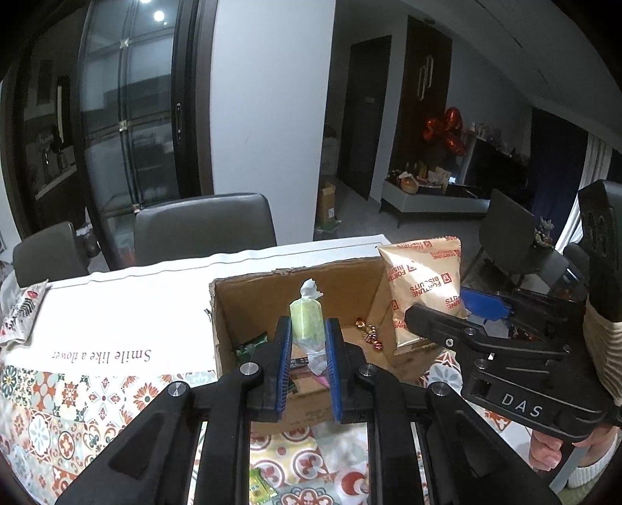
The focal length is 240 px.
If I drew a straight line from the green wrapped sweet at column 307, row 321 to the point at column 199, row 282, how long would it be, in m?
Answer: 0.406
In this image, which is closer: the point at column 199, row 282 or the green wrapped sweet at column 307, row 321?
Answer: green wrapped sweet at column 307, row 321
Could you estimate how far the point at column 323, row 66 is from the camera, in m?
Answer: 0.900
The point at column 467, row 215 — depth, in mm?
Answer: 2644
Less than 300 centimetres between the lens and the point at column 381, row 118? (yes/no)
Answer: yes
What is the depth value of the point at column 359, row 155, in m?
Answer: 2.786
